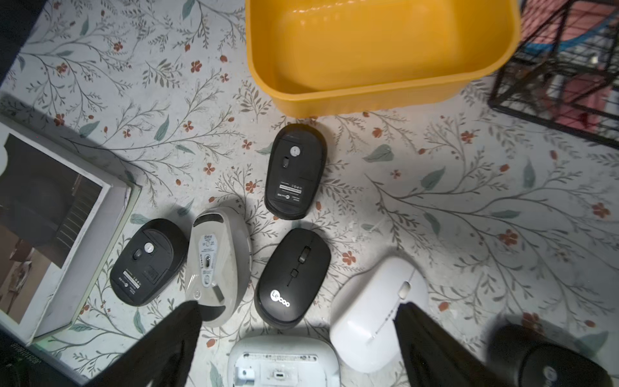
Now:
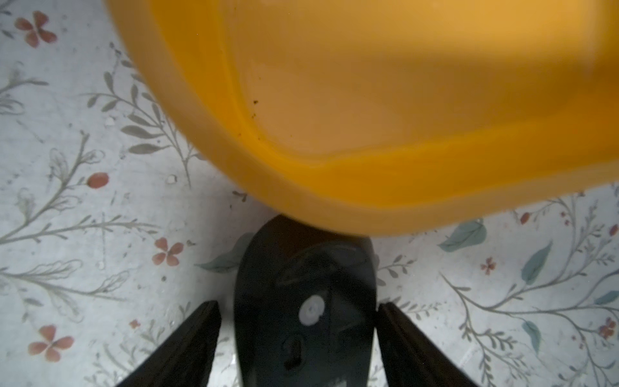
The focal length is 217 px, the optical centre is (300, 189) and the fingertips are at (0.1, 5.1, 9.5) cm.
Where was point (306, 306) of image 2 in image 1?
[293, 148]
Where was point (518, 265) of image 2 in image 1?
[418, 177]
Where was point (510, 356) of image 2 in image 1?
[414, 231]
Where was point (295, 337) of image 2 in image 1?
[287, 158]
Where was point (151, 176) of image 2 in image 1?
[246, 119]
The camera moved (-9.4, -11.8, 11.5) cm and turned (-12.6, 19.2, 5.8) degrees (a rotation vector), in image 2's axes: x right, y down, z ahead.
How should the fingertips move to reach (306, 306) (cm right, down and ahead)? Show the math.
Match in image 1: (293, 148)
Lens distortion: small
Without the rotation = (293, 148) rotated by (12.6, -19.2, -5.8) degrees = (205, 95)
Parallax in y = 95 - 306 = -211 px
Pixels from centre = 95 - 189 = -94 px
Depth = (focal length * move down - pixels from centre * move ahead) / parallax = (217 * (-11.8) - (-94) * 11.5) / (-211) = (-2560.6 - (-1081)) / (-211) = -1479.6 / (-211) = 7.0 cm
Right of the camera ≈ 0.2 cm
Down from the camera ≈ 3.5 cm
Offset = (right, down, depth) - fingertips = (0.2, 3.5, 7.0) - (0.1, 5.1, 9.5) = (0.1, -1.6, -2.5) cm
Between the fingers? no
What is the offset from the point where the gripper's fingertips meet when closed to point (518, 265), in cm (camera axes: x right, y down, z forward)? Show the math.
Match in image 1: (418, 177)
Lens distortion: small
Without the rotation = (418, 177) rotated by (12.6, -19.2, -5.8) degrees = (334, 124)
Parallax in x = 334 - 518 = -184 px
Pixels from centre = 334 - 300 = 34 px
Depth = (focal length * move right - pixels from centre * move ahead) / parallax = (217 * (-9.4) - 34 * 11.5) / (-184) = (-2039.8 - 391) / (-184) = -2430.8 / (-184) = 13.2 cm
Right of the camera ≈ 13.4 cm
Down from the camera ≈ 4.3 cm
Offset = (right, down, depth) - fingertips = (13.4, 4.3, 13.2) - (0.1, 5.1, 9.5) = (13.3, -0.8, 3.7) cm
Between the fingers? no
